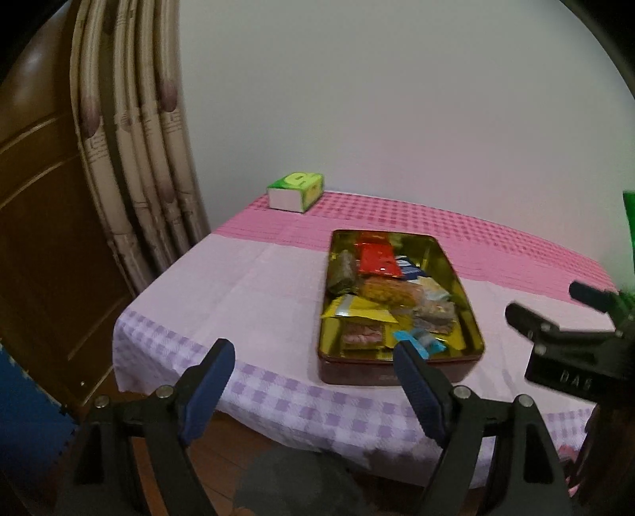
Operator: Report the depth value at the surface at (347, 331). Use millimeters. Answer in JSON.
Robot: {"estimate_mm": 256}
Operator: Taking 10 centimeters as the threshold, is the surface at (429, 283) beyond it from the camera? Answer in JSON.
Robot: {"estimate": true}
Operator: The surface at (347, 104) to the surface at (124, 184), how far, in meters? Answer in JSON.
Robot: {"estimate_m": 0.720}
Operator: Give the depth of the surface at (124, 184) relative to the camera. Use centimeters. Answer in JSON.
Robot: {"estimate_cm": 58.0}
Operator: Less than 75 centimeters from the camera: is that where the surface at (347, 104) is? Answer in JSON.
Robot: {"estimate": true}
